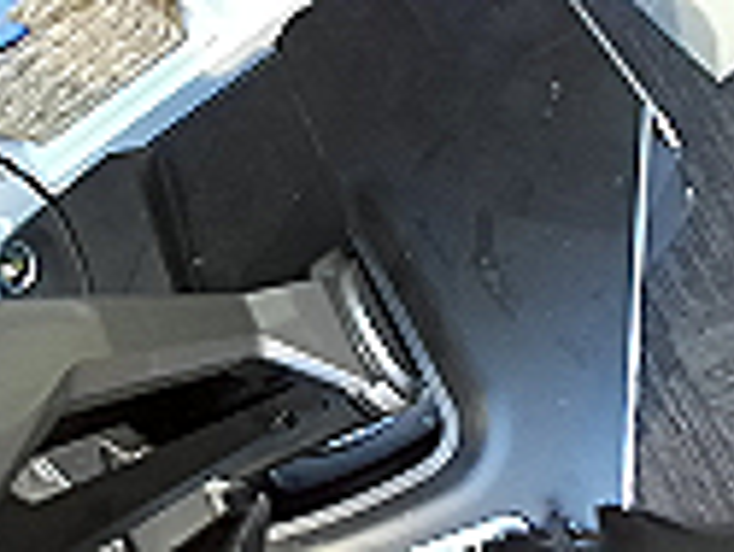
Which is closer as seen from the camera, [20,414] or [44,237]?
[20,414]

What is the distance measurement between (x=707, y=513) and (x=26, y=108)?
3.269 feet

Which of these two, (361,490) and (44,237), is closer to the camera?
(361,490)

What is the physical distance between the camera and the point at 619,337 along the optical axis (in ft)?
1.174

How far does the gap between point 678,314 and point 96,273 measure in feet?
2.150

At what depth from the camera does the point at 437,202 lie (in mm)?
412

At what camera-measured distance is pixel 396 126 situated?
43.3 cm

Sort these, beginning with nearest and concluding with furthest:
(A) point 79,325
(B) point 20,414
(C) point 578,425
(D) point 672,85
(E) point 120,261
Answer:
(B) point 20,414 < (A) point 79,325 < (C) point 578,425 < (E) point 120,261 < (D) point 672,85

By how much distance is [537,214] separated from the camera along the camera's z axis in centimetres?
38.6

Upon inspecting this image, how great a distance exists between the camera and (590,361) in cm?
36.2

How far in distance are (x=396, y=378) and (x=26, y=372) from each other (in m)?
0.238

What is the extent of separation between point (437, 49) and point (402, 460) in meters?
0.336

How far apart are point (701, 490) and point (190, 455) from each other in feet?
2.094

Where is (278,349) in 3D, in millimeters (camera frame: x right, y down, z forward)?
(-46, 38, 264)

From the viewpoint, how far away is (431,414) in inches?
16.71

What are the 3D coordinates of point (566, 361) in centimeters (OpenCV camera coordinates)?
(14.1, 6.0, 36.7)

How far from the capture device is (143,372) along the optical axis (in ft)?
0.585

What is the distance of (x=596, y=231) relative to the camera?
37.1 centimetres

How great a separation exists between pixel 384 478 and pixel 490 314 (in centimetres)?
14.6

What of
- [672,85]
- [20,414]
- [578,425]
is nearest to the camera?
[20,414]

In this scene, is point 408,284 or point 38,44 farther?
point 38,44

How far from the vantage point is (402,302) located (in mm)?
410

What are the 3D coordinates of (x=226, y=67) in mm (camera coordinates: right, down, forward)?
(-207, -307, 748)
